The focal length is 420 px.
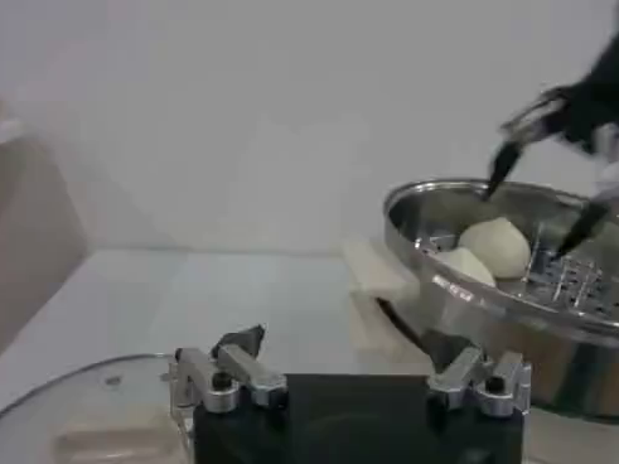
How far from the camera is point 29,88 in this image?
632 millimetres

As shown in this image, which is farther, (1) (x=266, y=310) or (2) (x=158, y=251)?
(2) (x=158, y=251)

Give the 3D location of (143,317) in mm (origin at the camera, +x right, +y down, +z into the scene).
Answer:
(-227, 116, 577)

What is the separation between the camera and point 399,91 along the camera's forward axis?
63.4 centimetres

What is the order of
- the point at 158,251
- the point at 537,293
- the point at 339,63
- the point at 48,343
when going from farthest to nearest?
the point at 158,251 > the point at 339,63 > the point at 48,343 > the point at 537,293

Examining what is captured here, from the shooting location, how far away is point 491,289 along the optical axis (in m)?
0.257

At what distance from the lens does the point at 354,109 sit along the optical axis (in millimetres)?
645

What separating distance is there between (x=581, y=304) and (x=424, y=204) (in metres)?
0.182

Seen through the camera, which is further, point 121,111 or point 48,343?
point 121,111

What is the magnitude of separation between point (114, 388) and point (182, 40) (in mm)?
467

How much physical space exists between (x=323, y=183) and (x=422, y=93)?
211mm

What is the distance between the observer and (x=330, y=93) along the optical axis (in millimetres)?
635

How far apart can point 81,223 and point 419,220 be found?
0.582 metres

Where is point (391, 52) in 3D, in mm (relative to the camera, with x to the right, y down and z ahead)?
(122, -266, 609)

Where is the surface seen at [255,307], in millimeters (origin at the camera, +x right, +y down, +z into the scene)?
(-78, 109, 607)

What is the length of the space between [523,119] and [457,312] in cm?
19.9

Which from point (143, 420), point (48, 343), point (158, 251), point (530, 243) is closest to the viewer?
point (143, 420)

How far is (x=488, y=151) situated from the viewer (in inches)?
26.68

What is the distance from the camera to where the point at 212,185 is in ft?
2.291

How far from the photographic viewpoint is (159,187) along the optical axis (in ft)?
2.296

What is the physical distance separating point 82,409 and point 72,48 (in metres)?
0.490

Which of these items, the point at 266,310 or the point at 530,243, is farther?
the point at 266,310

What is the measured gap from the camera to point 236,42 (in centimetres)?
60.2
